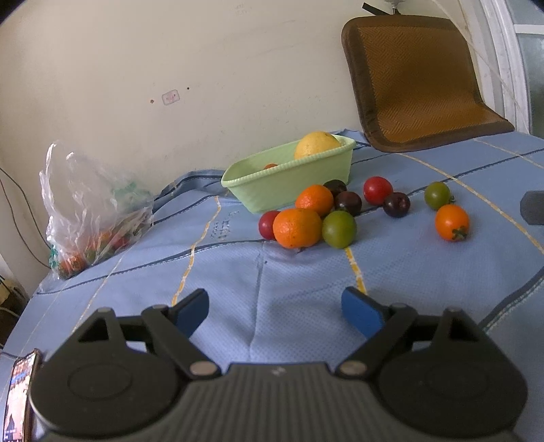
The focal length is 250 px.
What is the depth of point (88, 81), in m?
0.343
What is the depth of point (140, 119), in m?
0.412
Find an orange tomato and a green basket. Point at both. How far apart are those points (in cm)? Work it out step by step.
Orange tomato: at (452, 223), depth ≈ 15.3 cm
Green basket: at (274, 187), depth ≈ 28.5 cm
Offset across the image ≈ 13.7 cm
Depth offset = 28.5 - 15.3 = 13.2 cm
Distance = √(offset across the image² + depth offset²) = √(13.7² + 13.2²) = 19.0 cm
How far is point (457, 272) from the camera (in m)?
0.137
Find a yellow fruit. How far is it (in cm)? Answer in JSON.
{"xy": [314, 143], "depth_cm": 30.1}
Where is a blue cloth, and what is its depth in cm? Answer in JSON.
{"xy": [274, 300], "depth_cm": 17.6}
